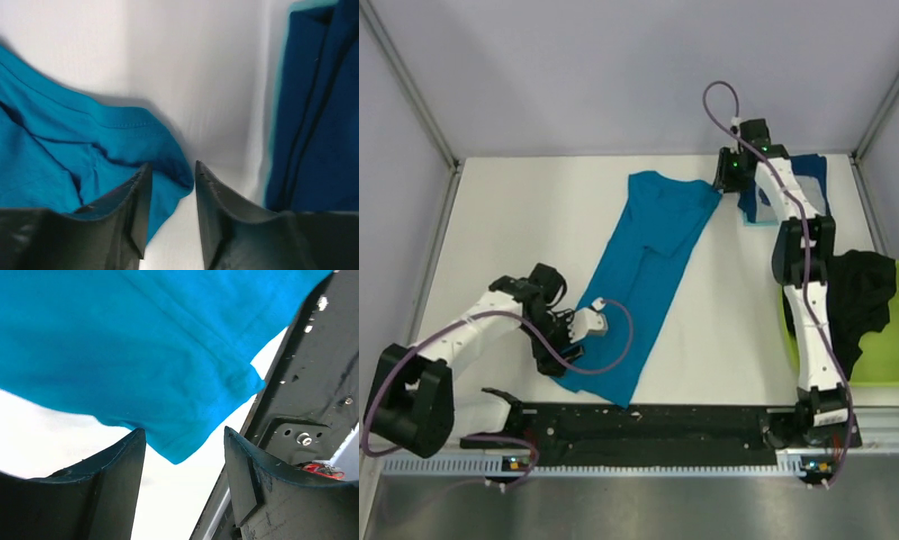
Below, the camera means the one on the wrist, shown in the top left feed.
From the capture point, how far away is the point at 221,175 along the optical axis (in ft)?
0.50

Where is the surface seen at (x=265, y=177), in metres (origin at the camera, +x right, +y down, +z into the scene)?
(0.056, 0.027, 0.142)

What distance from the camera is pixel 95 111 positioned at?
0.16 meters

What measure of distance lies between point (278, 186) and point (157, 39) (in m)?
0.12

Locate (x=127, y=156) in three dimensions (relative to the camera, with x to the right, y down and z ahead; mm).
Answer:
(-38, 14, 160)

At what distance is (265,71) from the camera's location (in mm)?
127

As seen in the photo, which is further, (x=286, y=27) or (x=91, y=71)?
(x=91, y=71)

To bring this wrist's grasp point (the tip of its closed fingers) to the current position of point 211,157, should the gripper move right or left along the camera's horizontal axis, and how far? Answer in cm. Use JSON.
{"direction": "right", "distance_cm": 2.5}

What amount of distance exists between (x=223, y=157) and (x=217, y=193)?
0.06 meters

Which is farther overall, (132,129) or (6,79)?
(6,79)

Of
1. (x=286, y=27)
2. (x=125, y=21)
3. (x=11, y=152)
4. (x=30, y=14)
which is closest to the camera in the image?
(x=286, y=27)

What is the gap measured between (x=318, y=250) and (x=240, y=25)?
0.12m

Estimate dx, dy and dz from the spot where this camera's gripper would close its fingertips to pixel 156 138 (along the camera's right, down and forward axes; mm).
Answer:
(-12, -19, 3)

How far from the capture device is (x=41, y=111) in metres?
0.18

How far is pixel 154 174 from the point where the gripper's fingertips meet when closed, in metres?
0.02

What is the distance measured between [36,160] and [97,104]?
0.266ft

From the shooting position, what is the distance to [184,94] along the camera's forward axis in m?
0.14

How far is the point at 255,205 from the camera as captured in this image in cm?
8.0

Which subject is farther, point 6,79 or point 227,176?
point 6,79

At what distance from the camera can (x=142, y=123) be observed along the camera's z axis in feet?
0.50

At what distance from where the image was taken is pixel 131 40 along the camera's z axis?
14.7cm

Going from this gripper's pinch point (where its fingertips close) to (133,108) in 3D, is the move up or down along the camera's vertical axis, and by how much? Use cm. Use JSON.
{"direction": "up", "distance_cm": 4.0}

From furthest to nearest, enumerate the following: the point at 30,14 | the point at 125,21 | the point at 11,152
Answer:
the point at 11,152, the point at 30,14, the point at 125,21

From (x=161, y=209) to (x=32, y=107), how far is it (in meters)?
0.13

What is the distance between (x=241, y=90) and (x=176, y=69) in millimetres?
44

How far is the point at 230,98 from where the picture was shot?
13.7cm

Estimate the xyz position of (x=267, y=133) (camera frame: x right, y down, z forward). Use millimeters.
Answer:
(54, -2, 135)
